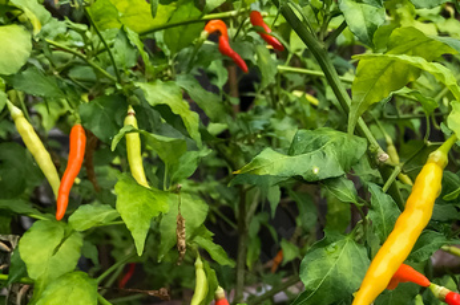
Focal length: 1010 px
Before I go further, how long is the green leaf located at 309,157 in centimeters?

5.3 centimeters, roughly.

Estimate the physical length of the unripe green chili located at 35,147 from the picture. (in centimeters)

About 5.2 centimeters.

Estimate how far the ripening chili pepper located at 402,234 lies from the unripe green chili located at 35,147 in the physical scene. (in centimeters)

Estimated: 20.3 centimeters.

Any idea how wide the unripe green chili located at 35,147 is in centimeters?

Approximately 0.7 centimeters.

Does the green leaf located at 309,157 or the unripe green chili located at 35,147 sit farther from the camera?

The farther one is the unripe green chili.

